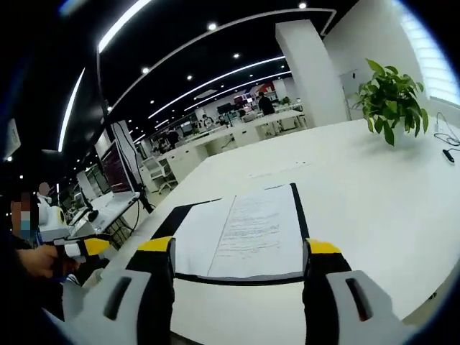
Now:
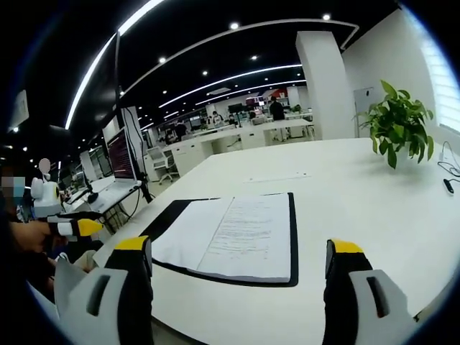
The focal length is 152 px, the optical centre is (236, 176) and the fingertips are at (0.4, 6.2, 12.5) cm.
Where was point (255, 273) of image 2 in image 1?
[268, 271]
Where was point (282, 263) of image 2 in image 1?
[295, 257]
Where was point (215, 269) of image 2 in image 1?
[226, 273]
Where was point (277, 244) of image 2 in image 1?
[287, 238]
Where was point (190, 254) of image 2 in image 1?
[198, 260]
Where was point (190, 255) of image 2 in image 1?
[198, 261]
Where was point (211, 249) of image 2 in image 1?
[220, 252]
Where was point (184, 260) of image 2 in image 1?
[193, 267]
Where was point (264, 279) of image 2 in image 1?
[278, 276]
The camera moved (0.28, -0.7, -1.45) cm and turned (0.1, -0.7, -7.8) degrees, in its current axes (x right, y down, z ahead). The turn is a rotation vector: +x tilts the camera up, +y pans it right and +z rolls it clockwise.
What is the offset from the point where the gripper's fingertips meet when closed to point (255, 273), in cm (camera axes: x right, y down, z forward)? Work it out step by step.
In image 1: (268, 271)
Lens distortion: too large to triangulate
Depth ≈ 23.1 cm
Right of the camera ≈ 3.6 cm
Down from the camera ≈ 17.4 cm
From the fingertips = (right, down, depth) - fingertips = (3.6, 17.4, 23.1) - (0.4, 6.2, 12.5) = (3.2, 11.2, 10.6) cm
Would closing now pinch that exact spot? no
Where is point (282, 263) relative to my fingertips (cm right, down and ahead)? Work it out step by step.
In image 1: (295, 257)
Lens distortion: too large to triangulate
Depth ≈ 23.8 cm
Right of the camera ≈ 8.5 cm
Down from the camera ≈ 16.1 cm
From the fingertips = (right, down, depth) - fingertips = (8.5, 16.1, 23.8) - (0.4, 6.2, 12.5) = (8.1, 9.9, 11.3) cm
Would closing now pinch that exact spot? no
